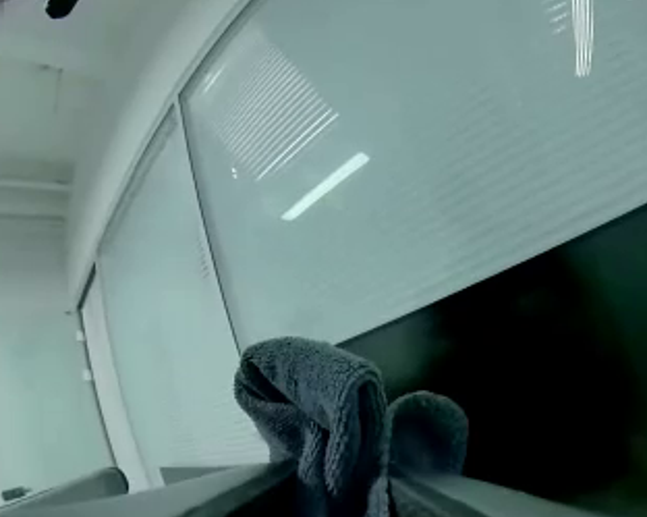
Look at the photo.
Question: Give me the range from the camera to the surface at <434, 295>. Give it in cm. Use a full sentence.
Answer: From where the picture was taken, the surface at <434, 295> is about 54.4 cm away.

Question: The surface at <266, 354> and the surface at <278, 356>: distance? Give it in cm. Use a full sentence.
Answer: The straight-line distance between the surface at <266, 354> and the surface at <278, 356> is 0.5 cm.

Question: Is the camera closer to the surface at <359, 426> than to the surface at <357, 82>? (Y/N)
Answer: Y.

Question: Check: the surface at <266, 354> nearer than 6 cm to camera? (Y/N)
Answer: N.

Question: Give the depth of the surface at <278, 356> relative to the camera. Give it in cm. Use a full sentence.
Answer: The z-distance from the camera to the surface at <278, 356> is 9.9 cm.

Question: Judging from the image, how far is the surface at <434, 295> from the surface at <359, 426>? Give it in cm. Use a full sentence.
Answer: From the surface at <434, 295> to the surface at <359, 426> it is 50.0 cm.

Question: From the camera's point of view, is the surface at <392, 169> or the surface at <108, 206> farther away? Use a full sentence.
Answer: Measured from the camera, the farther of the surface at <108, 206> and the surface at <392, 169> is the surface at <108, 206>.

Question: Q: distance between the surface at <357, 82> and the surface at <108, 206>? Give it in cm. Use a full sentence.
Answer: The 3D distance between the surface at <357, 82> and the surface at <108, 206> comes to 174.9 cm.

